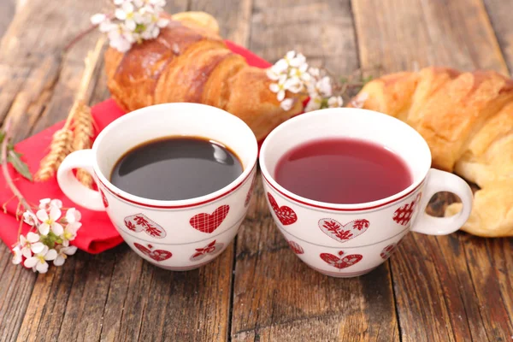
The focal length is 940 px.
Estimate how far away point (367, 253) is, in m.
0.504
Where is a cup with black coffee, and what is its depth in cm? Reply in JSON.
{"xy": [170, 180], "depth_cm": 52.3}
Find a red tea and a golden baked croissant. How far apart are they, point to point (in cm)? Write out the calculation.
Red tea: pixel (343, 172), depth ~ 52.5 cm
Golden baked croissant: pixel (194, 75), depth ~ 61.2 cm
Offset across the image ~ 10.9 cm
Depth offset = 61.2 - 52.5 = 8.7 cm
Distance = sqrt(offset across the image**2 + depth offset**2) = sqrt(10.9**2 + 8.7**2) = 13.9 cm
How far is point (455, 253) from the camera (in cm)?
55.0
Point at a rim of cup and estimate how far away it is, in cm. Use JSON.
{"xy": [341, 113], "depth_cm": 53.9}
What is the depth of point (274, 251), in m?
0.554
